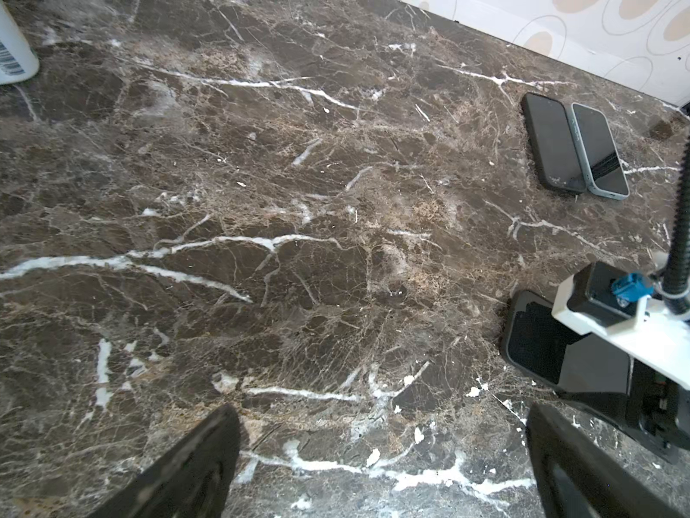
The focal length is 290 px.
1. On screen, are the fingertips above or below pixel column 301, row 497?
above
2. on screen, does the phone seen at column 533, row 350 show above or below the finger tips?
above
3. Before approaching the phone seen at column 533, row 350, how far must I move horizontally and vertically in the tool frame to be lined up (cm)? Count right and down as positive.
[15.0, 11.5]
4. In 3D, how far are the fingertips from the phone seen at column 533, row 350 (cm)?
24.3
